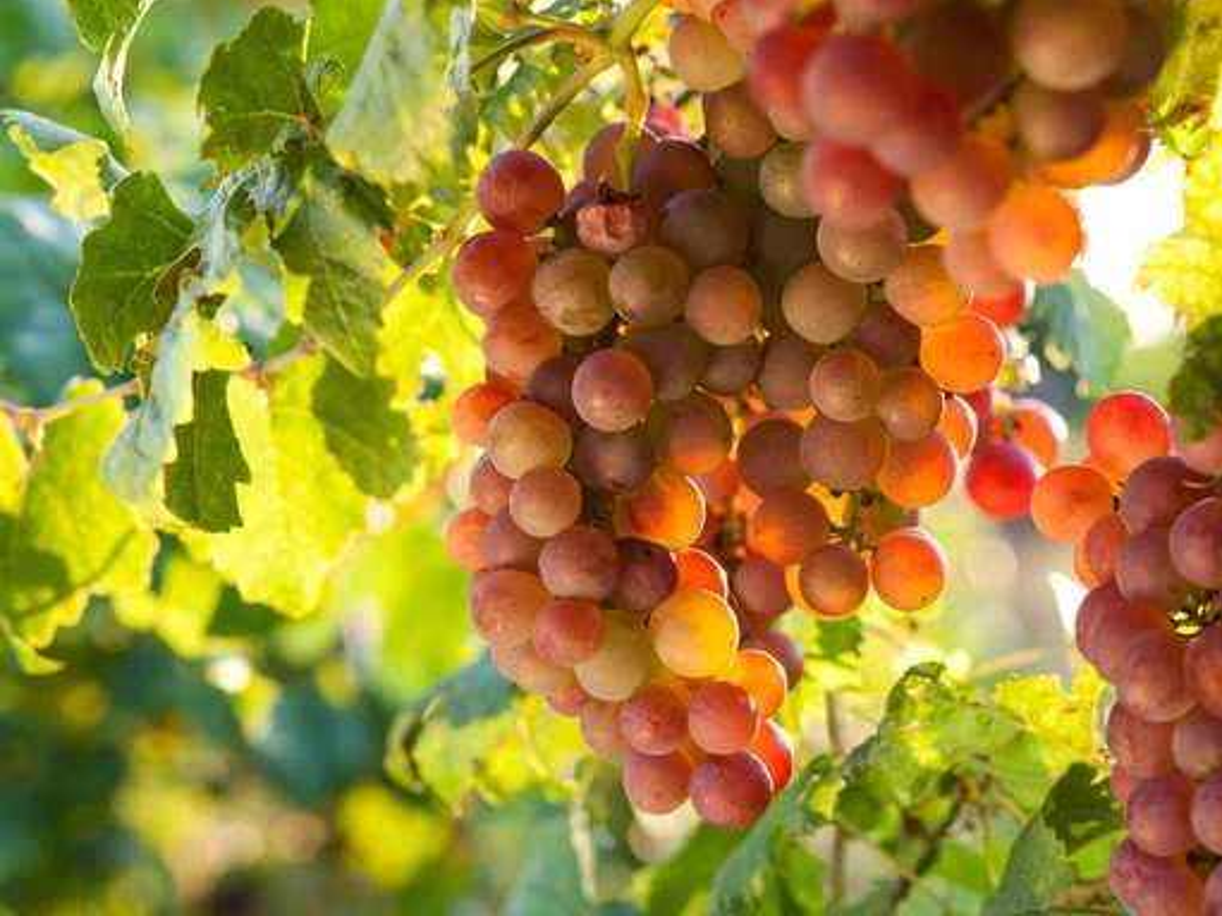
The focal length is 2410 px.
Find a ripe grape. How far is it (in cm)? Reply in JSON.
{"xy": [694, 632], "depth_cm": 46.5}
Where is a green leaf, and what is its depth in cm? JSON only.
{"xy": [285, 496], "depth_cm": 61.3}
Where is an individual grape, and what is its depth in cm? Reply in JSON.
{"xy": [1070, 32], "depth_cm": 35.7}
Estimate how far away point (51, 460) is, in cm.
65.2
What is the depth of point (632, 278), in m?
0.454
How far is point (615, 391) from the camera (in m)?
0.451
